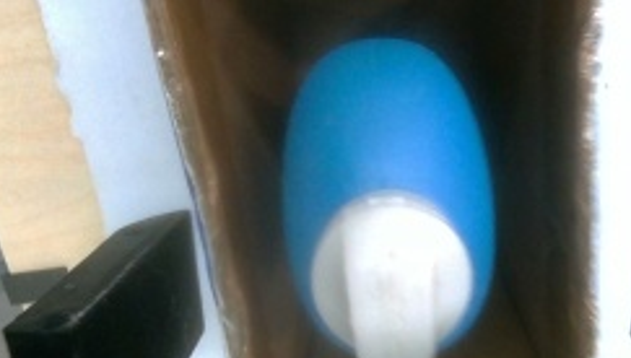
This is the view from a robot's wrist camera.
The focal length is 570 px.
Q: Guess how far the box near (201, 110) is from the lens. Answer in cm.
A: I'd estimate 14 centimeters.
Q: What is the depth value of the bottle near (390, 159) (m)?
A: 0.12 meters.
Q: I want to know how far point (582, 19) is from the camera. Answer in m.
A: Estimated at 0.12 meters.
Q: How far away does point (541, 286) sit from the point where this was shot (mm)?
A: Depth: 162 millimeters.
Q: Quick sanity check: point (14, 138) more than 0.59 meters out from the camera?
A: No
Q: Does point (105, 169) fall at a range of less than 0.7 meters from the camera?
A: Yes
